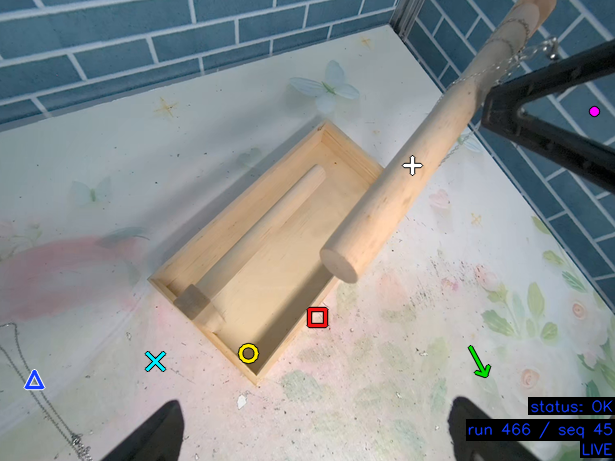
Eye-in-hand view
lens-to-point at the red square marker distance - 329 mm
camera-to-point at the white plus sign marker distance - 114 mm
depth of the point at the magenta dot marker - 393 mm
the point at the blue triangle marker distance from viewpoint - 261 mm
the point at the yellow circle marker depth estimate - 300 mm
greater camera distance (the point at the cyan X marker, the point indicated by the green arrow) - the point indicated by the green arrow
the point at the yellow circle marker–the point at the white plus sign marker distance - 266 mm
